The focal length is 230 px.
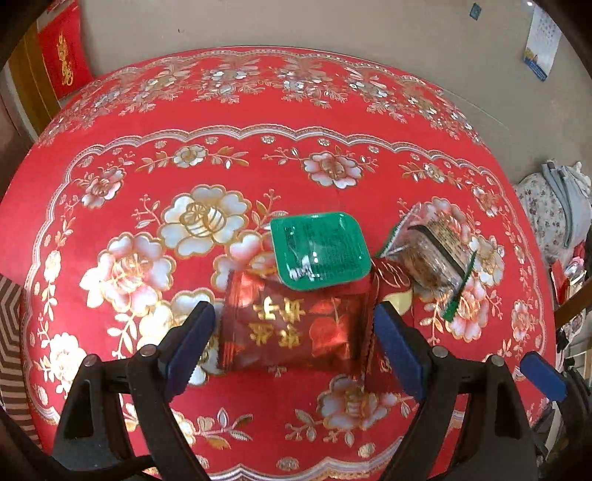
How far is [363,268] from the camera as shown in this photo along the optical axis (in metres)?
0.123

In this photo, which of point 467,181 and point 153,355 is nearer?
point 153,355

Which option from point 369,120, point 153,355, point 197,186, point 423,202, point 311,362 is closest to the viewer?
point 153,355

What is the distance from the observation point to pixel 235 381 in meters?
0.104

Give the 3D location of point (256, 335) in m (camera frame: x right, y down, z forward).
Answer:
(-0.018, 0.043, 0.101)

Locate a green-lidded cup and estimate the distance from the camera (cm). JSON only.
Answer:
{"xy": [320, 250], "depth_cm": 12.4}

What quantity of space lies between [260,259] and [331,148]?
4.72 inches

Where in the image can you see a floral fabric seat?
(548, 207)

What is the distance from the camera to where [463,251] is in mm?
134

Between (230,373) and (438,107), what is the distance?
47.4 centimetres

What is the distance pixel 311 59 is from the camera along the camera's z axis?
298 millimetres

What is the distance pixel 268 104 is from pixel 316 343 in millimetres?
228

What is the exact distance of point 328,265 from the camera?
12.1 cm

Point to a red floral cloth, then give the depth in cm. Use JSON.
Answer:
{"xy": [185, 167], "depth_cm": 15.9}

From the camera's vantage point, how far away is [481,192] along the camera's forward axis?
0.205 m

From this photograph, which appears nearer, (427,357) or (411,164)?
(427,357)

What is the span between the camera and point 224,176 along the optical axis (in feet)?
0.521

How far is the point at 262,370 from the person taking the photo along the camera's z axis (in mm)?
108

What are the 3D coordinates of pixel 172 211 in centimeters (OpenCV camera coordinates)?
(-8.3, -2.3, 14.1)

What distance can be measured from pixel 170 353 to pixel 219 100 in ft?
0.805
